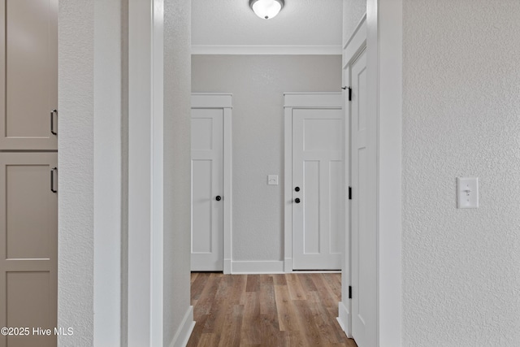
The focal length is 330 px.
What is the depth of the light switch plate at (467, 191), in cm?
124.0
